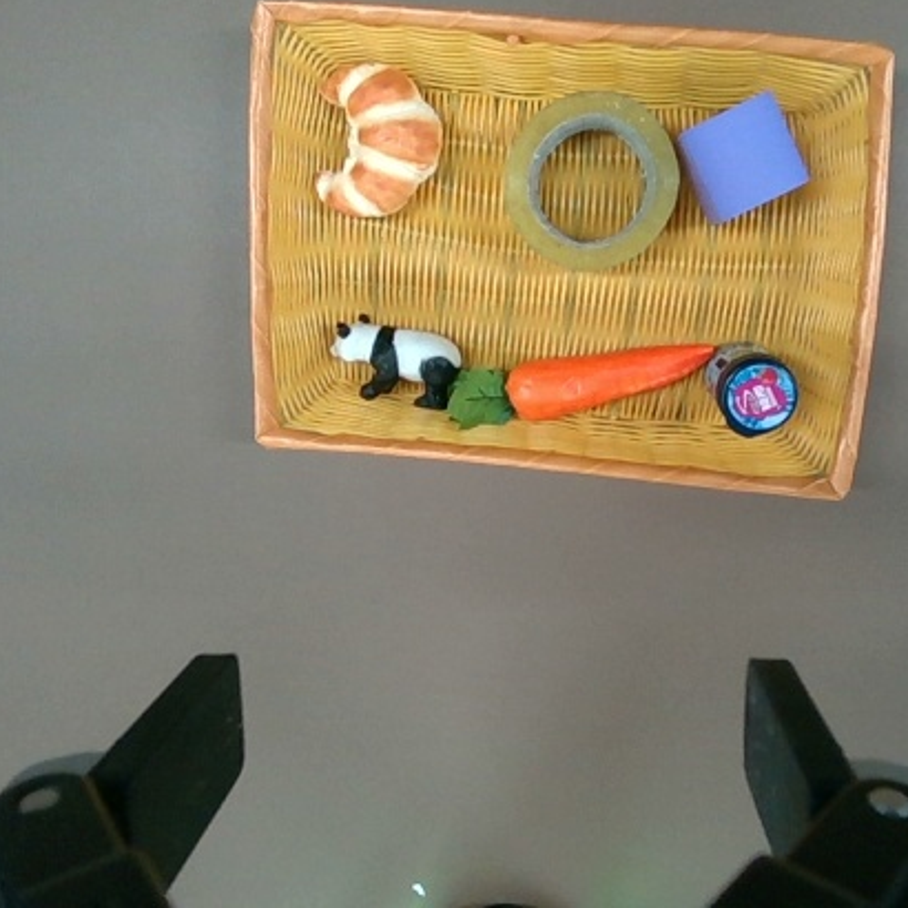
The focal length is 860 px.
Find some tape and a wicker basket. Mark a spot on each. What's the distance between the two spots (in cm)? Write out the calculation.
Tape: at (587, 111), depth ≈ 53.9 cm
Wicker basket: at (785, 277), depth ≈ 59.7 cm
Difference in the image plane ≈ 17.0 cm
Depth difference = 59.7 - 53.9 = 5.8 cm
Distance = √(difference in the image plane² + depth difference²) = √(17.0² + 5.8²) = 18.0 cm
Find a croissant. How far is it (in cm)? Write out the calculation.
Pixel: (395, 127)
Edges: (376, 216), (384, 64)
Size in the image = √((384 - 376)² + (216 - 64)²) = 152 px
Real size ≈ 9.8 cm
Depth = focal length · real size / size in the image = 860 · 9.8 / 152 = 55.4 cm
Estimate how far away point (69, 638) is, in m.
0.66
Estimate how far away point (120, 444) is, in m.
0.64
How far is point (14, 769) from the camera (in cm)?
67.7
